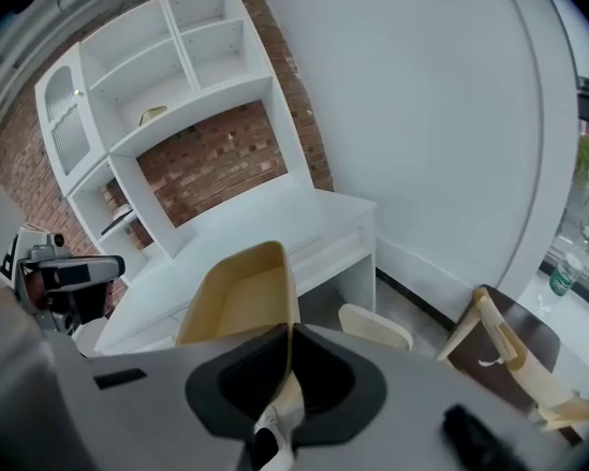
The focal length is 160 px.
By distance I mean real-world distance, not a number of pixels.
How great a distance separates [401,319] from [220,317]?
981 mm

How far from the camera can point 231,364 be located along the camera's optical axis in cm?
5.4

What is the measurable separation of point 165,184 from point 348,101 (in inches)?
41.11

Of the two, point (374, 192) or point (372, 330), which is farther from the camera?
point (374, 192)

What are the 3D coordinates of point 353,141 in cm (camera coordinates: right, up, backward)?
(31.2, 50.0, -76.8)

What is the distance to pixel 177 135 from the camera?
67.9cm

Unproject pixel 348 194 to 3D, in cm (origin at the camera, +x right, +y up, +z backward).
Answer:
(35.6, 27.2, -103.7)

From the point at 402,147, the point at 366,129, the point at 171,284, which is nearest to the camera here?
the point at 171,284

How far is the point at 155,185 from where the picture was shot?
0.71 metres

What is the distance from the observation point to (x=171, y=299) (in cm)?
35.2

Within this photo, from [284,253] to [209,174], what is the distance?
2.915 feet

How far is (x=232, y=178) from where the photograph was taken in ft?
2.89

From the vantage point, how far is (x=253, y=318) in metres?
0.15

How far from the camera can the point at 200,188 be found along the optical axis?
2.707 feet

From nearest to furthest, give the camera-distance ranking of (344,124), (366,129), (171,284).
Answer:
(171,284) < (366,129) < (344,124)

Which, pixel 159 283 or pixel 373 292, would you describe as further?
pixel 373 292

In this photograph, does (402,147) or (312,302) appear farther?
(312,302)

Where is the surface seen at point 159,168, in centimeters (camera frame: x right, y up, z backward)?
(-73.3, 37.2, -69.5)

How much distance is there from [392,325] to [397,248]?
2.234ft

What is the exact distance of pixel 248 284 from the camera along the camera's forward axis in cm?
19.3

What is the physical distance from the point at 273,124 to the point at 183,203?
0.65 meters

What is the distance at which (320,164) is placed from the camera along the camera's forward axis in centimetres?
105.7

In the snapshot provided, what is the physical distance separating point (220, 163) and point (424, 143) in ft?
3.16
